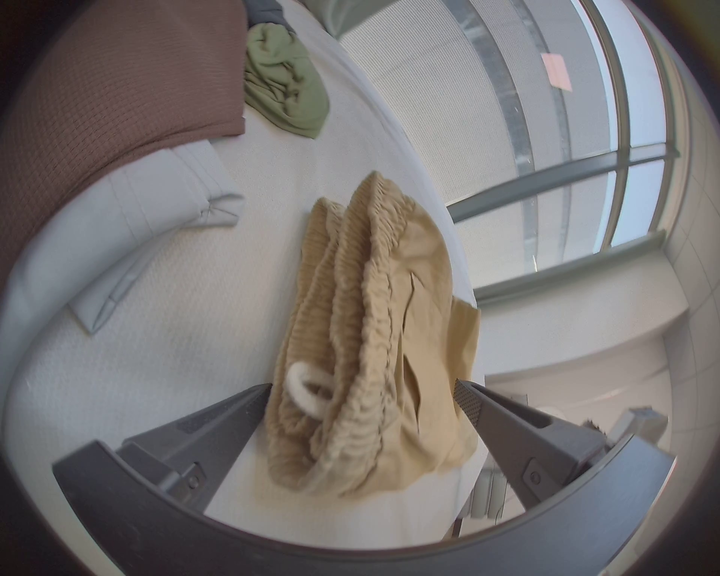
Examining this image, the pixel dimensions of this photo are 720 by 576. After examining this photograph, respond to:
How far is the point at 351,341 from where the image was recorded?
2.90 inches

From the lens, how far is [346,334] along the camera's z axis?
75mm

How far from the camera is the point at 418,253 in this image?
0.489 ft

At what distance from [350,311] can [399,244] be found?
0.191 feet

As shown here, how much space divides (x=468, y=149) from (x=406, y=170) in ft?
3.258

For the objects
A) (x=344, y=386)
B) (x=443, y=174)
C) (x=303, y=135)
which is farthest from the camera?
(x=443, y=174)

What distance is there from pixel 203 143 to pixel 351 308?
0.106 meters

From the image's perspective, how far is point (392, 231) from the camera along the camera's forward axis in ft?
0.348

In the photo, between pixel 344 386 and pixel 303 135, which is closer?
pixel 344 386

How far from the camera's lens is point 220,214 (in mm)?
74

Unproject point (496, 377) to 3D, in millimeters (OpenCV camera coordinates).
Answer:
(1480, 962, 1715)

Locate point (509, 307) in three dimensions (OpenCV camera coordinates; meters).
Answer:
(1.539, 0.190, 1.684)

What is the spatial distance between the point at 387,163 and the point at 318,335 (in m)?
0.333

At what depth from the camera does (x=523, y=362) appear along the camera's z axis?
1.414 m

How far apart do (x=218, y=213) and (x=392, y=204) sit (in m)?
0.090

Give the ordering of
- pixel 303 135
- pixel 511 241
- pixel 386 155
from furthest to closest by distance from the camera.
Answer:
1. pixel 511 241
2. pixel 386 155
3. pixel 303 135

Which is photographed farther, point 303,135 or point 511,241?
point 511,241

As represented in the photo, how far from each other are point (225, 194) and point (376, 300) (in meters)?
0.082

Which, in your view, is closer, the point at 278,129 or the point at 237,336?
the point at 237,336

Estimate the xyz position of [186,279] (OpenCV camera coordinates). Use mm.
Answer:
(-70, -4, 62)

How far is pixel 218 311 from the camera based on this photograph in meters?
0.071

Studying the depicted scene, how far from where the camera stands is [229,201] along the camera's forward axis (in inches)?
2.94

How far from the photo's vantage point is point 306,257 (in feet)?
0.359
